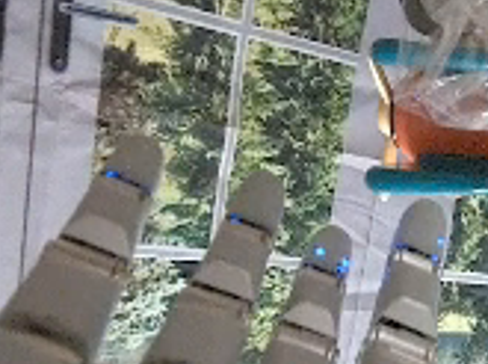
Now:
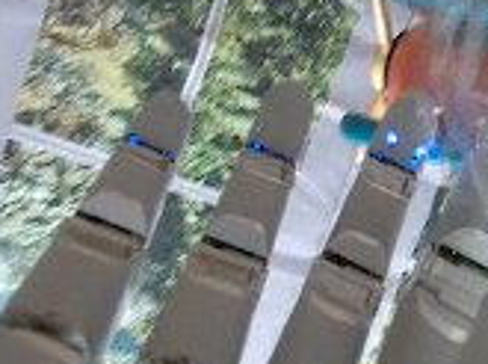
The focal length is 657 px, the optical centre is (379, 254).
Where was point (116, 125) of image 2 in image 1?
[168, 219]
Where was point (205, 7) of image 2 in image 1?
[224, 99]
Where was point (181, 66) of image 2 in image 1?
[213, 155]
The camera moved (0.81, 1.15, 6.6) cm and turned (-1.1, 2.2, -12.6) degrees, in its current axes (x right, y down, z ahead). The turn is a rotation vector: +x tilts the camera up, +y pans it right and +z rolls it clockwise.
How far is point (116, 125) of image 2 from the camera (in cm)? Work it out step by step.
Same point in image 1: (168, 219)
Lens distortion: small, but non-square pixels can throw off triangulation
Estimated depth ~ 53.5 cm
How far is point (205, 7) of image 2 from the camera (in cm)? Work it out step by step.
Same point in image 1: (224, 99)
Lens distortion: small, but non-square pixels can throw off triangulation
Estimated depth ~ 52.9 cm
